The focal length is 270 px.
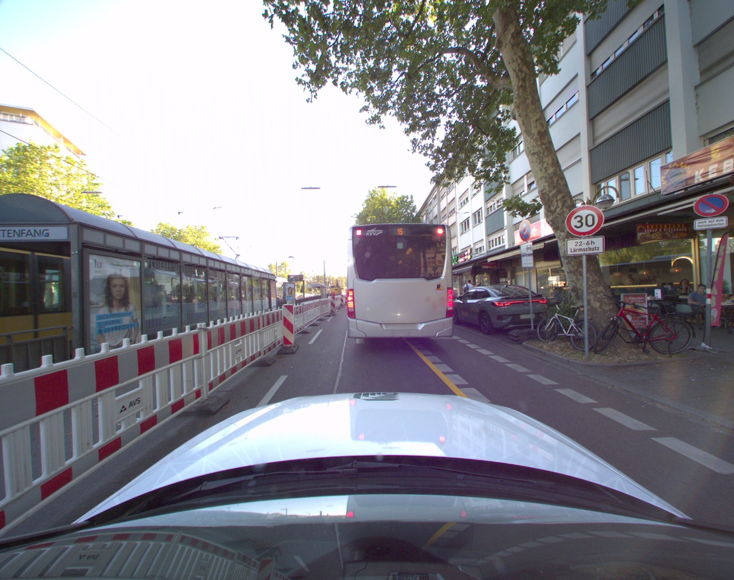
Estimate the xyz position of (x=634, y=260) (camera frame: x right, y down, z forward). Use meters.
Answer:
(15.68, -1.62, 16.43)

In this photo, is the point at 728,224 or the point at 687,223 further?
the point at 687,223

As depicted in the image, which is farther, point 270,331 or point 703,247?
point 703,247

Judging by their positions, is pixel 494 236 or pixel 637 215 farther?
pixel 494 236

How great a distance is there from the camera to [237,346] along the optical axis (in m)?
4.72

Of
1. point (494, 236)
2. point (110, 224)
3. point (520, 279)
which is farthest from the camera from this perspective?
point (494, 236)

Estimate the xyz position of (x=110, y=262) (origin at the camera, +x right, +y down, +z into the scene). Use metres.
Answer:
(-4.90, -0.47, 5.13)

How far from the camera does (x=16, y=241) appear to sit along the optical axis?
450 cm

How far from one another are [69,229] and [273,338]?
4.00 m

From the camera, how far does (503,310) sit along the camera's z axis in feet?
27.3

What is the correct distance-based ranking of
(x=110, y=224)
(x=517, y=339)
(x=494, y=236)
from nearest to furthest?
1. (x=110, y=224)
2. (x=517, y=339)
3. (x=494, y=236)

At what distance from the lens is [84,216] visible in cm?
492

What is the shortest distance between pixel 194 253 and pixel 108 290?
329 cm

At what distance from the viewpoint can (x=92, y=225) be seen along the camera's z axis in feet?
16.4

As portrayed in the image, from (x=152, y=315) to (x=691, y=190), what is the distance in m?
11.0

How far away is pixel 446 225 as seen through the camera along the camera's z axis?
653 cm

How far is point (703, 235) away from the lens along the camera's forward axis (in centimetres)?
846

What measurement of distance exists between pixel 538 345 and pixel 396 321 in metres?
3.47

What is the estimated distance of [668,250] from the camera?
45.0ft

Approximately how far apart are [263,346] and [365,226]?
139 inches

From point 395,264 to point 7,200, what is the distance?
6.80m

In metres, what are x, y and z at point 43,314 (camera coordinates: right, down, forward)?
(-7.15, 0.56, 5.97)

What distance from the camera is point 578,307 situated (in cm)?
593
